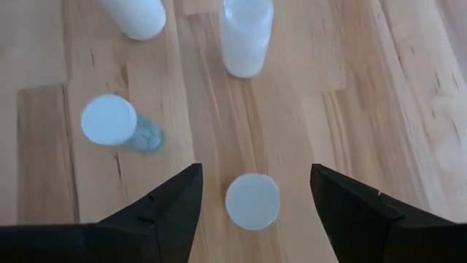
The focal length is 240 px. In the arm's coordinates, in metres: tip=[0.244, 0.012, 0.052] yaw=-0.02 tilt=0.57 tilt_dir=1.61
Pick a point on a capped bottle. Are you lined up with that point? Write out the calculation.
Capped bottle: at (251, 201)
Where the gripper would land: (258, 173)
Error right in the picture ~ -0.004 m
Error up in the picture ~ -0.013 m
Picture right, in the arm's axes = (cos(yaw), sin(yaw)) = (cos(-0.02), sin(-0.02)) = (1.000, -0.020)
Picture up, in the arm's axes = (-sin(yaw), cos(yaw)) = (0.020, 1.000)
Move = error right * picture right + error up * picture up = -0.004 * (1.000, -0.020) + (-0.013) * (0.020, 1.000) = (-0.004, -0.013) m
New position = tip + move = (0.244, 0.012) + (-0.004, -0.013) = (0.240, -0.001) m
Distance to move = sqrt((-0.004)**2 + (-0.013)**2) = 0.014 m
Lined up (within 0.02 m)? 0.014 < 0.02, so yes
